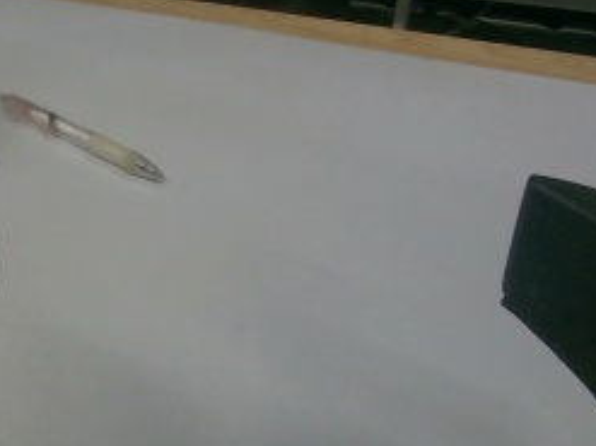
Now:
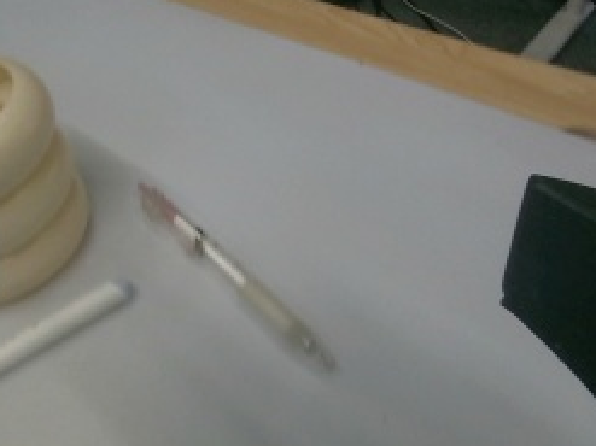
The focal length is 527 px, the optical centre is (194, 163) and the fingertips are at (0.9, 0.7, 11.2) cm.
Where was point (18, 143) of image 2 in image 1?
out of view
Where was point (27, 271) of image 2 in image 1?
out of view
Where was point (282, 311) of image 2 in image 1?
[118, 147]
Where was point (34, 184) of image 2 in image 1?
out of view
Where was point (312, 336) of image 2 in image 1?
[146, 160]
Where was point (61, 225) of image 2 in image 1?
out of view
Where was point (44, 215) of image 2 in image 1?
out of view
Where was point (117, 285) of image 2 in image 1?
out of view
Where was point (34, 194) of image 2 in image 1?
out of view
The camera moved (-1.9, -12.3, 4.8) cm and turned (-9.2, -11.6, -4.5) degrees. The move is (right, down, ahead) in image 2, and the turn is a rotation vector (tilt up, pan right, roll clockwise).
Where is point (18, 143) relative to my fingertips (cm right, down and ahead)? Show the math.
Same point in image 1: out of view, so can't triangulate
Estimated depth ≈ 22.6 cm
Right of the camera = (x − centre x) × depth / focal length = (18 − 194) × 22.6 / 527 = -7.5 cm
Down from the camera = (y − centre y) × depth / focal length = (143 − 163) × 22.6 / 527 = -0.9 cm
Offset = (right, down, depth) − fingertips = (-7.5, -0.9, 22.6) − (0.9, 0.7, 11.2) = (-8.4, -1.6, 11.4) cm
Between the fingers? no
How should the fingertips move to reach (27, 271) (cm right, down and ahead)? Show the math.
Same point in image 1: out of view, so can't triangulate
Estimated depth ≈ 26.0 cm
Right of the camera = (x − centre x) × depth / focal length = (27 − 194) × 26.0 / 527 = -8.2 cm
Down from the camera = (y − centre y) × depth / focal length = (271 − 163) × 26.0 / 527 = 5.3 cm
Offset = (right, down, depth) − fingertips = (-8.2, 5.3, 26.0) − (0.9, 0.7, 11.2) = (-9.1, 4.6, 14.8) cm
Between the fingers? no
